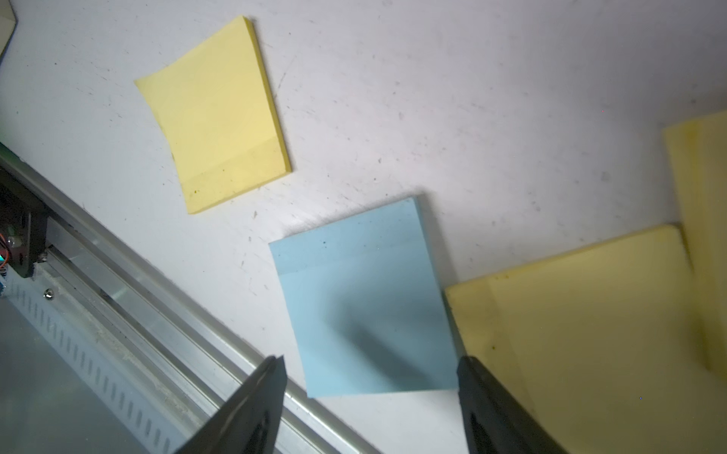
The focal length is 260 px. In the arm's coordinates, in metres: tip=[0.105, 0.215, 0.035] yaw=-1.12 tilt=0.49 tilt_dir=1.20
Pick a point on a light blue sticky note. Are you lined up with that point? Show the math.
Light blue sticky note: pixel (362, 299)
Spot straight below the gripper: (383, 339)
Offset right in the image ≈ -0.010 m
Offset up in the image ≈ 0.016 m
Image right, in the arm's axes = (cos(yaw), sin(yaw)) = (cos(-1.12), sin(-1.12)) = (0.436, -0.900)
Image up, in the arm's axes = (-sin(yaw), cos(yaw)) = (0.900, 0.436)
Move = offset right × image right + offset up × image up = -0.010 × (0.436, -0.900) + 0.016 × (0.900, 0.436) = (0.010, 0.016) m
Target = tip + move = (0.105, 0.215) + (0.010, 0.016) = (0.115, 0.231) m
Distance to move = √(0.010² + 0.016²) = 0.019 m
Lined up (within 0.02 m)? 0.019 < 0.02, so yes
